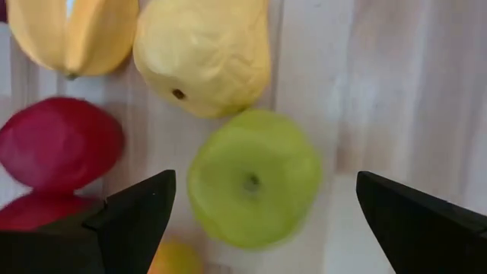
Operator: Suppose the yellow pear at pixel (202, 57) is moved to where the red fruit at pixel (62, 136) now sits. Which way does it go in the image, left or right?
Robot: Left.
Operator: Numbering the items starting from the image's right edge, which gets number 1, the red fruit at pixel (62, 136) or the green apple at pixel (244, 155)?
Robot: The green apple.
